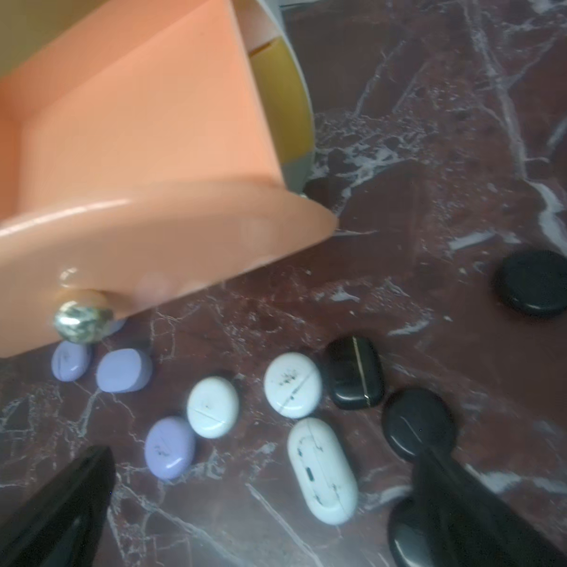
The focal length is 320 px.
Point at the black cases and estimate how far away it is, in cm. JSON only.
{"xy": [536, 282], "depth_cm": 23.0}
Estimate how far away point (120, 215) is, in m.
0.096
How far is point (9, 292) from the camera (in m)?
0.116
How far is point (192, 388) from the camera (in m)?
0.324
